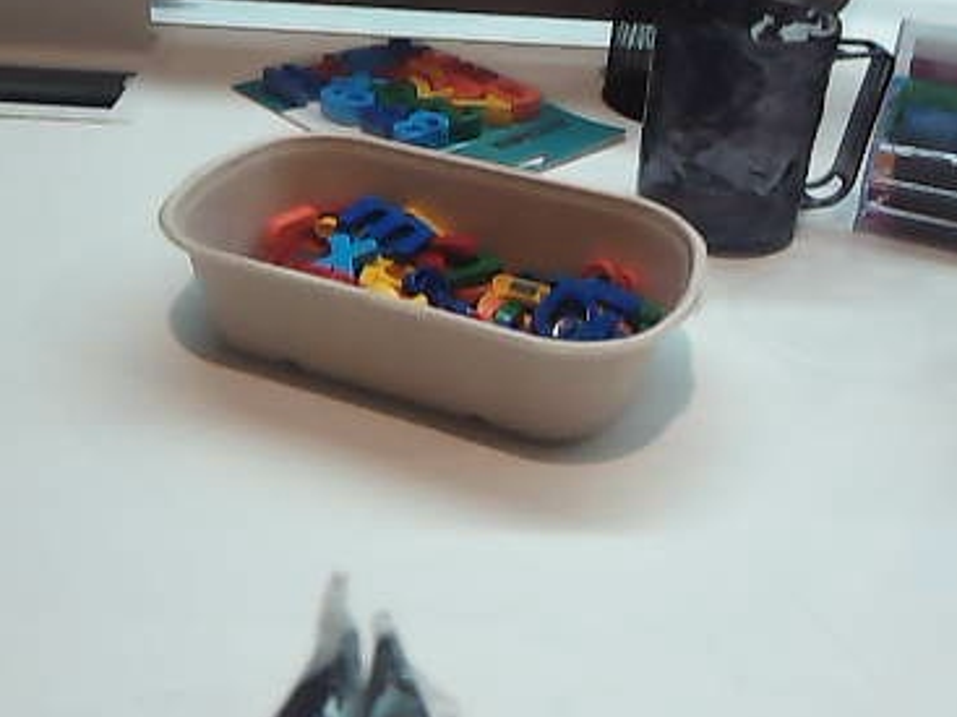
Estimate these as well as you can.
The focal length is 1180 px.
Q1. What is the separation between the fingertips and the dark mug seen at <739, 121>?
A) 190.4 centimetres
B) 19.3 centimetres
C) 88.7 centimetres
D) 41.4 centimetres
A1. D

